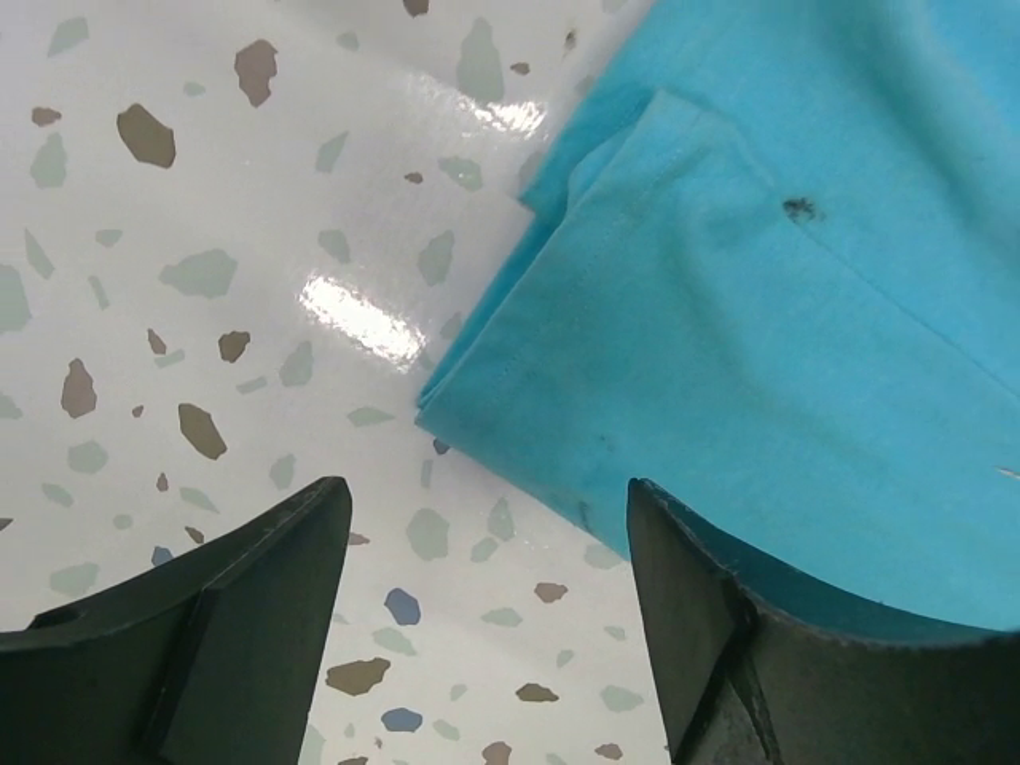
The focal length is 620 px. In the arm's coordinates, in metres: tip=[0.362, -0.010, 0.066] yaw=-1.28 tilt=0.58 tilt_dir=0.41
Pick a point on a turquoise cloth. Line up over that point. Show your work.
Turquoise cloth: pixel (753, 309)
Going straight down, the gripper lands at: (504, 422)
Gap right in the picture ~ 0.074 m
Gap up in the picture ~ 0.037 m
Picture right, in the arm's axes = (cos(yaw), sin(yaw)) = (cos(-1.28), sin(-1.28)) = (0.287, -0.958)
Picture up, in the arm's axes = (-sin(yaw), cos(yaw)) = (0.958, 0.287)
Move = gap right * picture right + gap up * picture up = 0.074 * (0.287, -0.958) + 0.037 * (0.958, 0.287) = (0.057, -0.060) m
Target = tip + move = (0.362, -0.010) + (0.057, -0.060) = (0.419, -0.070) m
Length of the move = sqrt(0.057**2 + (-0.060)**2) = 0.083 m
Lined up to begin with (within 0.02 m)? 0.083 >= 0.02, so no
